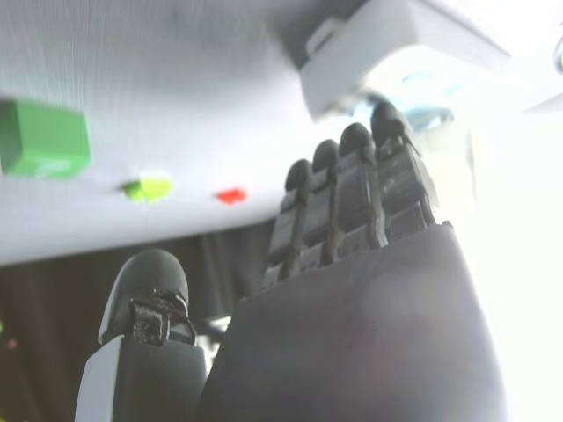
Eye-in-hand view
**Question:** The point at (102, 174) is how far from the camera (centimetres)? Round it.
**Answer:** around 25 centimetres

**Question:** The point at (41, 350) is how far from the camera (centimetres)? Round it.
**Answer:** around 55 centimetres

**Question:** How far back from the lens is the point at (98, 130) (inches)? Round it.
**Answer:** around 7 inches

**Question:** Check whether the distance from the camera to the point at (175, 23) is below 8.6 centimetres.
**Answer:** nope

